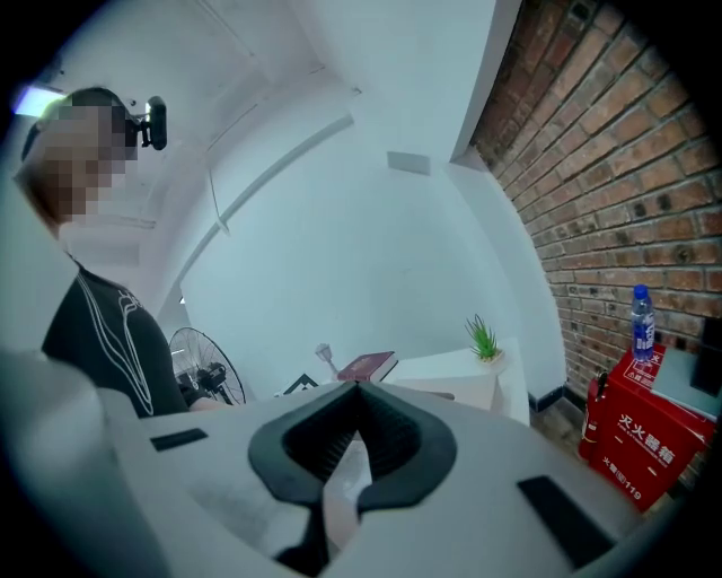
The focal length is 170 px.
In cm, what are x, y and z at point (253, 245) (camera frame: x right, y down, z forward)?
(-74.4, -31.5, 103.6)

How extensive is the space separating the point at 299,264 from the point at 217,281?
0.840 meters

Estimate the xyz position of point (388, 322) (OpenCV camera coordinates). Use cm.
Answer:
(13.9, 16.0, 86.6)

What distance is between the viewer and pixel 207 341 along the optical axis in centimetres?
120.3

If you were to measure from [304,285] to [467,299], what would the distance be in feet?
2.903

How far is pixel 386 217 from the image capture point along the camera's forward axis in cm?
83.7

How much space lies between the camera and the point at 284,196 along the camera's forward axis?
0.963 m

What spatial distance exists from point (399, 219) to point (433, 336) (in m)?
0.625

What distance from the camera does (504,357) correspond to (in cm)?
27.4

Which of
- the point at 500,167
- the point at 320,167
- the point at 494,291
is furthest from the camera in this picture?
the point at 320,167

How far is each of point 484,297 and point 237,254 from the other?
1.586 m

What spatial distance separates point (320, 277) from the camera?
93.4 cm

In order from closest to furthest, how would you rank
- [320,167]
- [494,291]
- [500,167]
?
[500,167] → [494,291] → [320,167]

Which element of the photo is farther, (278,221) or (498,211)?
(278,221)

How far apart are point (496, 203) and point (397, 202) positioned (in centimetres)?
47.4

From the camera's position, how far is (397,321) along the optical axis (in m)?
0.855

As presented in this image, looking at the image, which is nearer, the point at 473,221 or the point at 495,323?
the point at 473,221

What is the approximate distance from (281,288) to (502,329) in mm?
1268

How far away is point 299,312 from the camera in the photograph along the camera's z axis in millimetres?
977

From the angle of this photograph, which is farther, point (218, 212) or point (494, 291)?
point (218, 212)

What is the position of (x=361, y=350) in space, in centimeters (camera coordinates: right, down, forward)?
(-0.1, 32.5, 90.7)

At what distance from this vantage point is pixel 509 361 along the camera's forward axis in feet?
0.947

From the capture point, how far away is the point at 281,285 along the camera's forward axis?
996 millimetres
